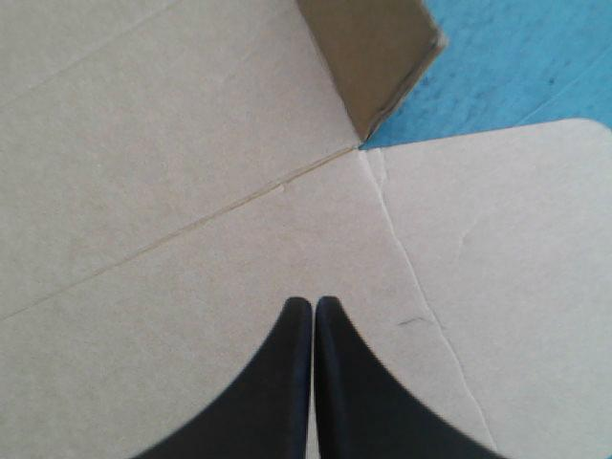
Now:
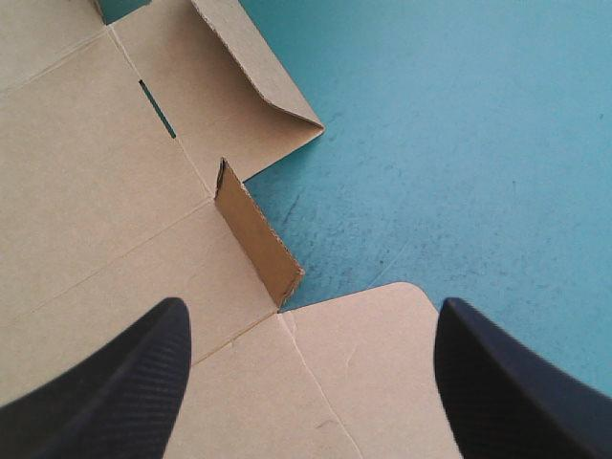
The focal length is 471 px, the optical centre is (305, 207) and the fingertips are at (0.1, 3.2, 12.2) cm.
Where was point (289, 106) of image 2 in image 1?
out of view
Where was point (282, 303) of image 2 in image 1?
[371, 132]
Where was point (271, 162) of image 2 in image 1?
out of view
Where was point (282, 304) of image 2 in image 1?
[370, 134]
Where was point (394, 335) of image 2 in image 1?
[550, 205]
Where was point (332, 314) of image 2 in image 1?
[448, 160]
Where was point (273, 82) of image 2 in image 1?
out of view
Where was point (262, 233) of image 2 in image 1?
out of view
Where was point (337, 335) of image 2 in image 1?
[451, 194]
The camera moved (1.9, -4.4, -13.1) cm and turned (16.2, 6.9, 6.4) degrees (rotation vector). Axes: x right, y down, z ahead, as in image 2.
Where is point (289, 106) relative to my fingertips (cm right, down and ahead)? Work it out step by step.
In image 1: out of view, so can't triangulate
Estimated depth ≈ 34.3 cm
Right of the camera = (x - centre x) · depth / focal length = (289 - 305) · 34.3 / 471 = -1.2 cm
Down from the camera = (y - centre y) · depth / focal length = (106 - 207) · 34.3 / 471 = -7.4 cm
Offset = (right, down, depth) - fingertips = (-1.2, -7.4, 34.3) - (0.1, 3.2, 12.2) = (-1.3, -10.6, 22.1) cm
If I closed now, would that point be between the fingertips? no
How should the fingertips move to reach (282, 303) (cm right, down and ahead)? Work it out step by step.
In image 1: (371, 132)
Lens distortion: small
Corrected for the turn = (371, 132) rotated by (-16.2, -6.9, -6.4) degrees = (312, 262)
Parallax in y = 262 - 303 = -41 px
Pixels from centre = 262 - 207 = 55 px
Depth = (focal length · move down - pixels from centre · move ahead) / parallax = (471 · (-4.4) - 55 · (-13.1)) / (-41) = (-2072.4 - (-720.5)) / (-41) = -1351.9 / (-41) = 33.0 cm
Right of the camera = (x - centre x) · depth / focal length = (282 - 305) · 33.0 / 471 = -1.6 cm
Down from the camera = (y - centre y) · depth / focal length = (303 - 207) · 33.0 / 471 = 6.7 cm
Offset = (right, down, depth) - fingertips = (-1.6, 6.7, 33.0) - (0.1, 3.2, 12.2) = (-1.7, 3.5, 20.8) cm
If I closed now, would that point be between the fingertips? no
